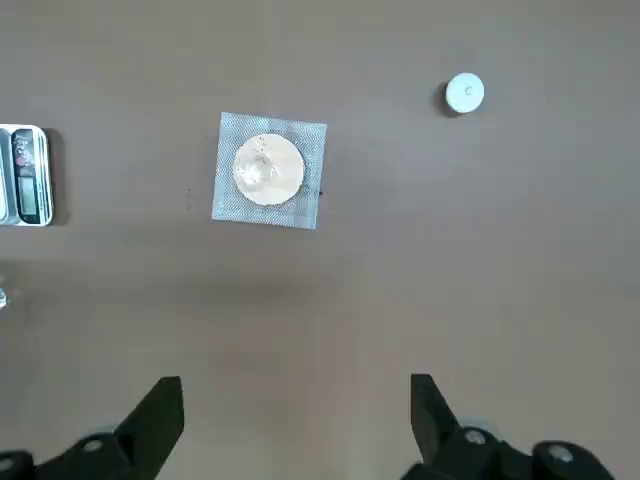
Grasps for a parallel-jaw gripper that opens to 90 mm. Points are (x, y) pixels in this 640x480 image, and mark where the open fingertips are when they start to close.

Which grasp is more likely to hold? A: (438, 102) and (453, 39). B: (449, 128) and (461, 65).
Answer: B

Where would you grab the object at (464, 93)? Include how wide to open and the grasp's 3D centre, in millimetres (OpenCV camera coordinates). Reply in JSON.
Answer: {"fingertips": [[445, 75], [470, 119]], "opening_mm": 71, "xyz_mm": [196, -206, 551]}

